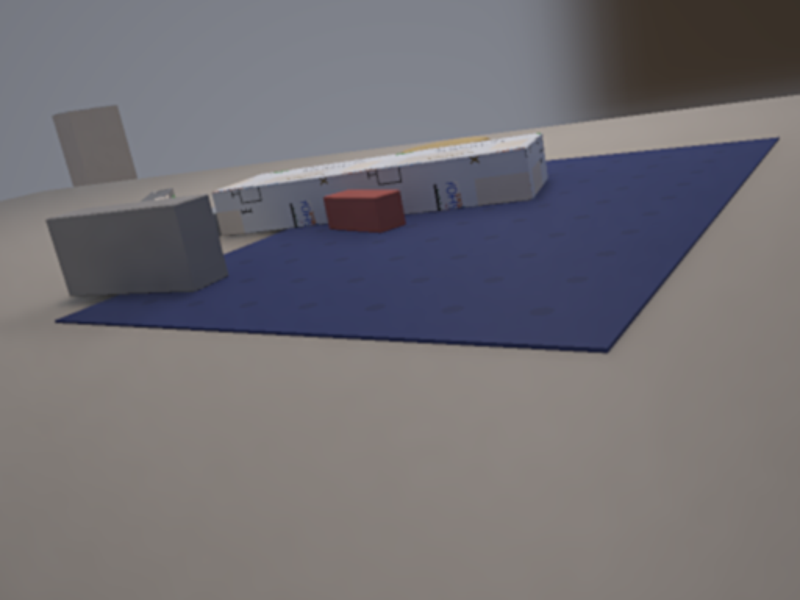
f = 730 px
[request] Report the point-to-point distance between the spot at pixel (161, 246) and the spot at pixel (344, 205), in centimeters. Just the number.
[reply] 14
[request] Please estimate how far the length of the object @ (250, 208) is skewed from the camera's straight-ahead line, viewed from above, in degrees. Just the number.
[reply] 69
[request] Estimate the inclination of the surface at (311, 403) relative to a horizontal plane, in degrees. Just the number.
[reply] 0
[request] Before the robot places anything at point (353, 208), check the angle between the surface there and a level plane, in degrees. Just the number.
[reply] 90
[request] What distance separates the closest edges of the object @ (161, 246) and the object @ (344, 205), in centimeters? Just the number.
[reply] 11
